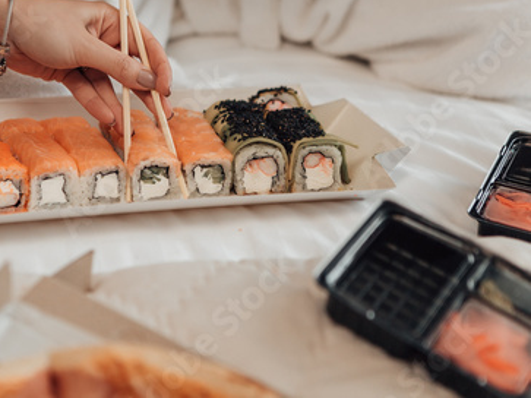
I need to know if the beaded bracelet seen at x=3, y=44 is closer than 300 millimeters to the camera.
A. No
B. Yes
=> A.
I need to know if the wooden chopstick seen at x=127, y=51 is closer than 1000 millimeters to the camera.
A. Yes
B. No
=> A.
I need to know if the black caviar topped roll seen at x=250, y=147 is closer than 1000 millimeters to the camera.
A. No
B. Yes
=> B.
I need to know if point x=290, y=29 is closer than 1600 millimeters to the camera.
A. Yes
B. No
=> A.
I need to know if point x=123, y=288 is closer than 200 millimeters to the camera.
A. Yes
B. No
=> B.
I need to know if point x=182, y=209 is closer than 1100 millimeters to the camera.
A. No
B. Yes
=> B.
